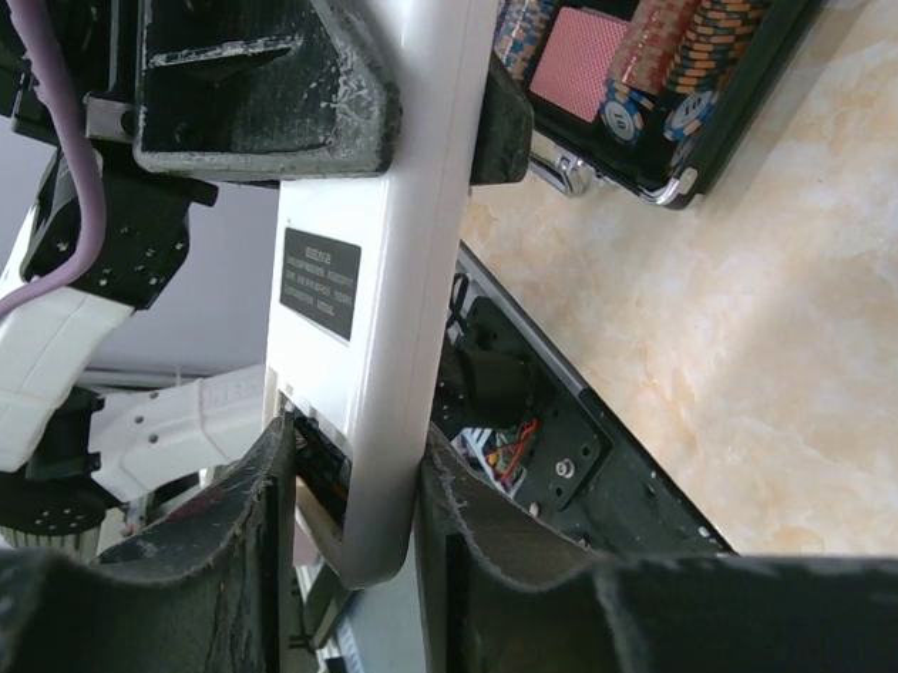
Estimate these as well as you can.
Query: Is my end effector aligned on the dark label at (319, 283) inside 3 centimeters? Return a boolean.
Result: false
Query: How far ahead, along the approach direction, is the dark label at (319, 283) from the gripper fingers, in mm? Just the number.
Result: 7
